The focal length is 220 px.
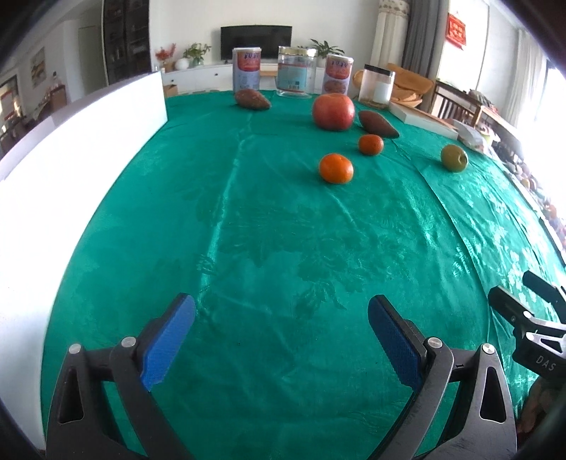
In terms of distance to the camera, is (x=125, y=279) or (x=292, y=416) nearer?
(x=292, y=416)

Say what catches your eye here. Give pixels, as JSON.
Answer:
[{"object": "clear glass jar", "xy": [295, 73]}]

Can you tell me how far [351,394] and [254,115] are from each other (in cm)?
37.7

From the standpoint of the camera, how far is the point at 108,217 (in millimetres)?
160

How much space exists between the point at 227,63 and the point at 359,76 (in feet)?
5.34

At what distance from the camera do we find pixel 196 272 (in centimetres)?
13.3

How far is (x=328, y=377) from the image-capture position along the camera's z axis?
96 mm

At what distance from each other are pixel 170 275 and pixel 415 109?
0.64 m

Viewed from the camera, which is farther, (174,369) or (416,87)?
(416,87)

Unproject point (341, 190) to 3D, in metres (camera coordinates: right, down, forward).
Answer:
(0.058, -0.042, 0.201)

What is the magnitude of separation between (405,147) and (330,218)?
25.1 centimetres

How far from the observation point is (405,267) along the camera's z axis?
14.6cm

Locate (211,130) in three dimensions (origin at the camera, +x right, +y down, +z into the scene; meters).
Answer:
(-0.100, -0.151, 0.281)

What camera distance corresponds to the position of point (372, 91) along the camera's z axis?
0.43 m

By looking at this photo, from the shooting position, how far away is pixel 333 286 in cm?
13.4

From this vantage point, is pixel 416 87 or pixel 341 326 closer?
pixel 341 326

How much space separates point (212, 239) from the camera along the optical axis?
0.15m

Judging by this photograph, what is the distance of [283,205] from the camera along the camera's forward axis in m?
0.18
